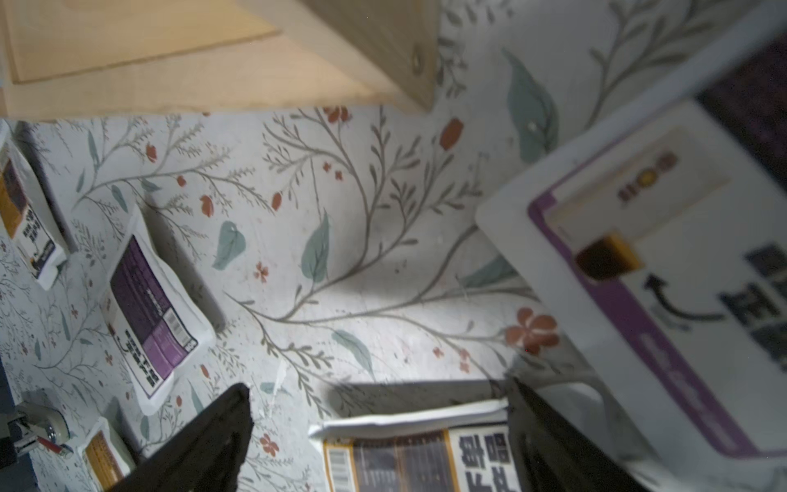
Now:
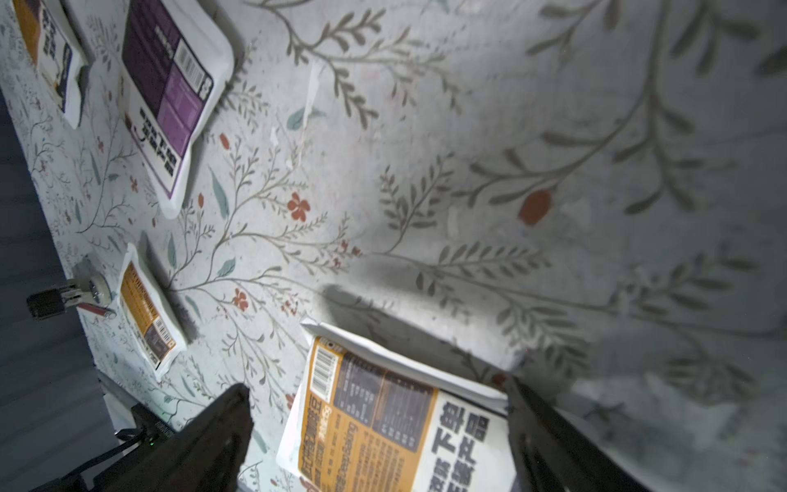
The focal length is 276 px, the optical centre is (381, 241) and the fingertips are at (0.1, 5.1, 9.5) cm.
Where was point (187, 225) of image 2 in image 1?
[164, 413]
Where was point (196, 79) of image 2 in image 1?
[182, 338]
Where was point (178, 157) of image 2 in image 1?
[161, 378]
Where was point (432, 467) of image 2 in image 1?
out of view
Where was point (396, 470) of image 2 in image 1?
out of view
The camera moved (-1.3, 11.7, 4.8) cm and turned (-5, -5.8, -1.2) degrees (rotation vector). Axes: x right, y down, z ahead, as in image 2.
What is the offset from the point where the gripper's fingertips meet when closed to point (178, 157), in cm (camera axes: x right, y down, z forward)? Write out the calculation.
In image 1: (161, 378)
Lens distortion: small, but non-square pixels can throw off triangulation
Depth by eye ≈ 16.6 cm
Right of the camera ≈ -12.2 cm
Down from the camera ≈ -4.7 cm
Offset = (right, down, depth) - fingertips = (-12.2, -4.7, 16.6) - (0.1, 5.1, 9.5) = (-12.3, -9.8, 7.1) cm
Between the fingers? no
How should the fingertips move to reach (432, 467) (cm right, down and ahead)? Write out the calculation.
In image 1: out of view, so can't triangulate
Depth by eye ≈ 10.4 cm
Right of the camera ≈ 1.9 cm
Down from the camera ≈ 8.0 cm
Offset = (right, down, depth) - fingertips = (1.9, 8.0, 10.4) - (0.1, 5.1, 9.5) = (1.8, 2.9, 0.9) cm
Between the fingers? no
